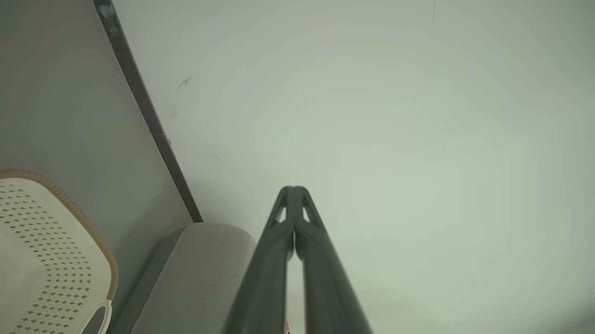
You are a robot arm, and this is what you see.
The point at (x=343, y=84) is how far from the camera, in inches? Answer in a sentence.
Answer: Relative to the camera, the point at (x=343, y=84) sits at a depth of 27.7 inches.
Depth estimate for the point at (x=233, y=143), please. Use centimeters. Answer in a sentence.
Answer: The distance between the lens and the point at (x=233, y=143) is 79.9 centimeters.
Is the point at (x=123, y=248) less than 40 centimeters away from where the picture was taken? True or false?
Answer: false
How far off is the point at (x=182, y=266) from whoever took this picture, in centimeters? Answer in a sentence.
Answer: The distance from the camera to the point at (x=182, y=266) is 67.7 centimeters.
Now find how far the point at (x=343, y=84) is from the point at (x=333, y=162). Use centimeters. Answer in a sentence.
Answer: In the real scene, the point at (x=333, y=162) and the point at (x=343, y=84) are separated by 27.2 centimeters, point to point.
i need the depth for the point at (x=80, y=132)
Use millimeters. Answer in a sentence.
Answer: From where the picture was taken, the point at (x=80, y=132) is about 545 millimeters away.
